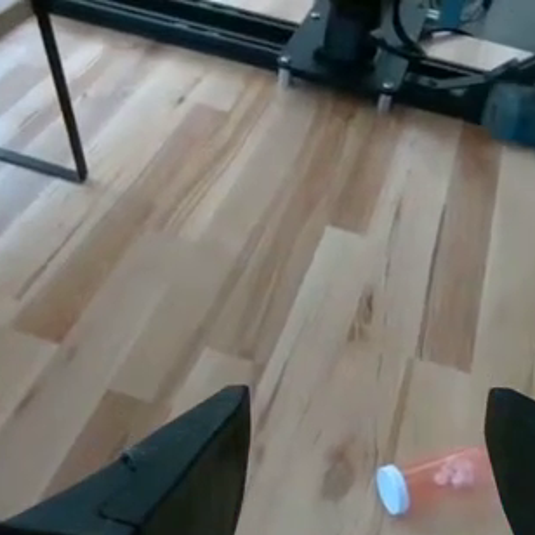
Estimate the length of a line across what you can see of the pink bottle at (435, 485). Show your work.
True size ≈ 2.7 cm
Endpoints: (430, 459), (440, 505)
Apparent size = √((440 - 430)² + (505 - 459)²) = 47 px
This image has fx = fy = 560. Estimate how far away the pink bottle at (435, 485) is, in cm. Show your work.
Depth = focal length · true size / apparent size = 560 · 2.7 / 47 = 32.2 cm
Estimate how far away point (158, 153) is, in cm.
49.2
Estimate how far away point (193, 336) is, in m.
0.38
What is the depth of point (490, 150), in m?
0.55
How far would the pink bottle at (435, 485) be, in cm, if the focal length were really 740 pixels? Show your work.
Depth = focal length · true size / apparent size = 740 · 2.7 / 47 = 42.5 cm
